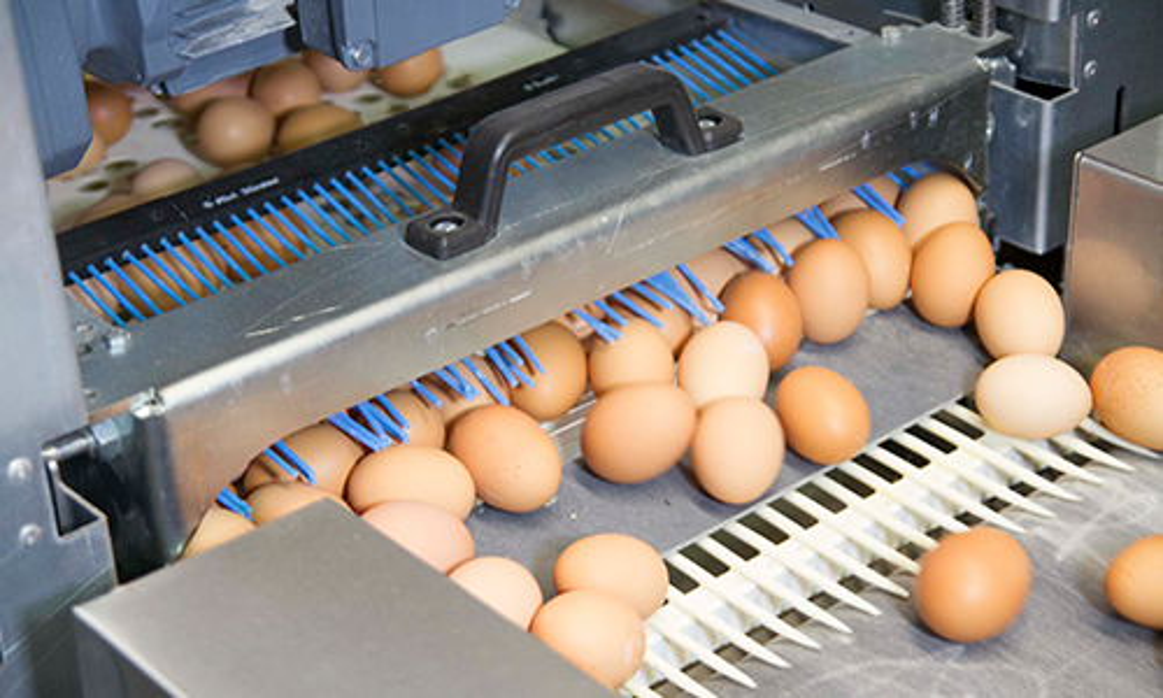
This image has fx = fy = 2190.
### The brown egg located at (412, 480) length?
Estimated 2.2 inches.

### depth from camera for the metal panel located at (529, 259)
Roughly 37.8 inches from the viewpoint.

